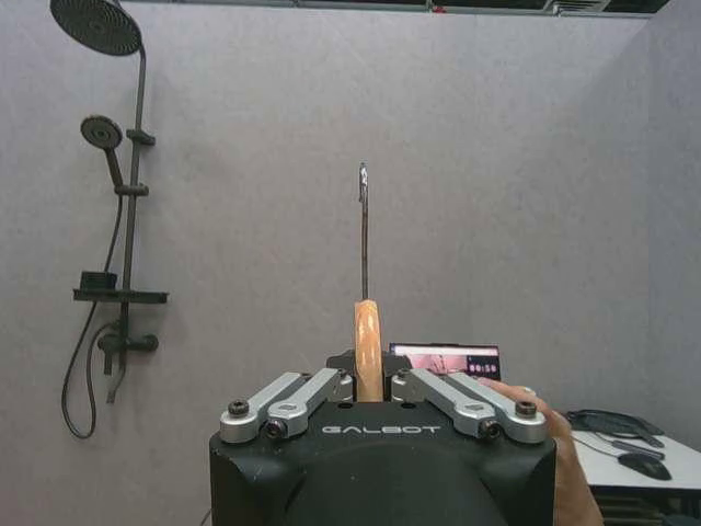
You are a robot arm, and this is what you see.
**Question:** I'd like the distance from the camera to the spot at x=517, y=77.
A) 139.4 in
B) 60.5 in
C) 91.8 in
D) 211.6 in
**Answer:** B

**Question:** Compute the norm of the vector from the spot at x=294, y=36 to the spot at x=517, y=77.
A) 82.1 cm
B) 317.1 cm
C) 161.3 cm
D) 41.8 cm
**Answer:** A

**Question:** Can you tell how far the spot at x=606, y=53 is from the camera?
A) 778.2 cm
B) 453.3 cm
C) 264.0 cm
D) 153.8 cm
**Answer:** D

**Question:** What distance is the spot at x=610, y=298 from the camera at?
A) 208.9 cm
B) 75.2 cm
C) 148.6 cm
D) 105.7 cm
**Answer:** C

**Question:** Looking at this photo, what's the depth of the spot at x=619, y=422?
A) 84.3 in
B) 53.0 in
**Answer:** B

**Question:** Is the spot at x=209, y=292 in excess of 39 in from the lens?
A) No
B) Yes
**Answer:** B

